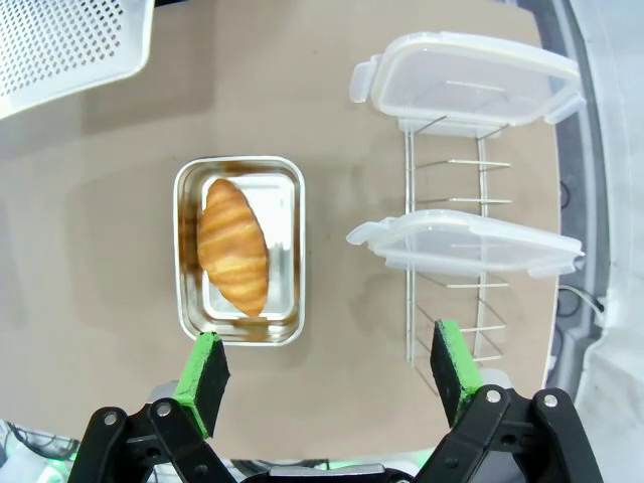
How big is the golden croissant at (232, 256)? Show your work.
True span ≈ 12.5 cm
Opposite edges: (232, 182), (232, 303)
Span in the image = 303 − 182 = 121 px
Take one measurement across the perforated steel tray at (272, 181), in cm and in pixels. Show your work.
True span ≈ 13.3 cm
Opposite edges: (175, 252), (303, 249)
Span in the image = √((303 − 175)² + (252 − 249)²) = 128 px
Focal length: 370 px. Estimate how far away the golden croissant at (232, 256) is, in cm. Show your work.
Depth = focal length × true span ÷ span in the image = 370 × 12.5 ÷ 121 = 38.2 cm
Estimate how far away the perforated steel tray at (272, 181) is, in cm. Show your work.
Depth = focal length × true span ÷ span in the image = 370 × 13.3 ÷ 128 = 38.4 cm
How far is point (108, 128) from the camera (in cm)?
37.2
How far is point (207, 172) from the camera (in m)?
0.370
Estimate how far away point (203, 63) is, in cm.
36.9
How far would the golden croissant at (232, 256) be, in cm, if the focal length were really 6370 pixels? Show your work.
Depth = focal length × true span ÷ span in the image = 6370 × 12.5 ÷ 121 = 658.1 cm
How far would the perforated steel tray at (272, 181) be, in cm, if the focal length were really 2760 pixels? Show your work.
Depth = focal length × true span ÷ span in the image = 2760 × 13.3 ÷ 128 = 286.8 cm
